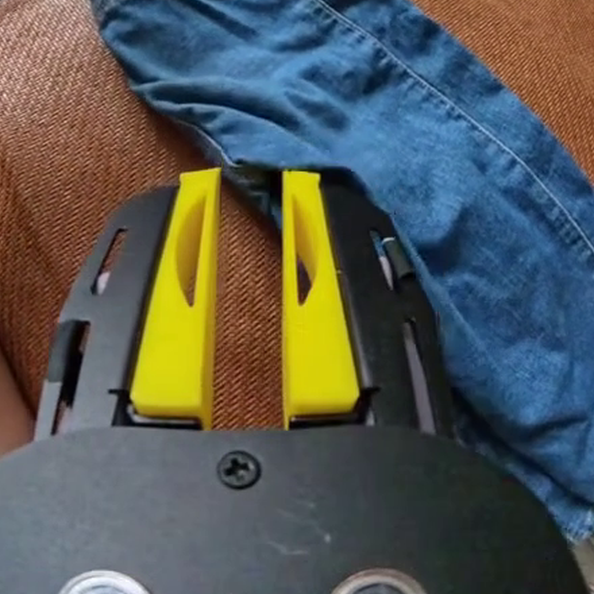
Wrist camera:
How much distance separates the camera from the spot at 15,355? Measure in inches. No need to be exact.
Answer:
9
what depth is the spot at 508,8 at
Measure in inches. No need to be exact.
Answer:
11
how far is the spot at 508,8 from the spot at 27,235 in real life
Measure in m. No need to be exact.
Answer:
0.48
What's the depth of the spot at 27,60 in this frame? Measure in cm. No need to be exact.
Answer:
22
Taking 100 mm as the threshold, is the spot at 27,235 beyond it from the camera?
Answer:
yes
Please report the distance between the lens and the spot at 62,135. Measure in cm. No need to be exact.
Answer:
23
